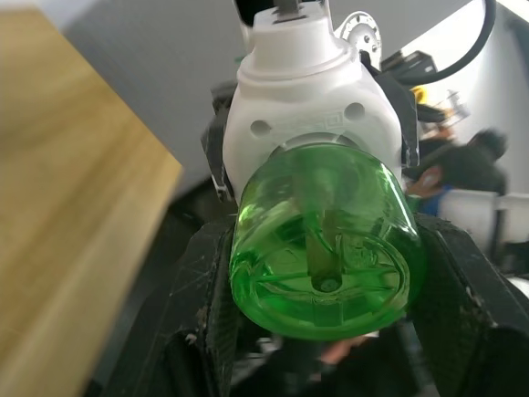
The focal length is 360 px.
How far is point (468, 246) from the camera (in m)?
0.072
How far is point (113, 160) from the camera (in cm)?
47.6
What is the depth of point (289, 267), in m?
0.074
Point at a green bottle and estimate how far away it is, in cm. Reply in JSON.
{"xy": [329, 261], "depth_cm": 7.3}
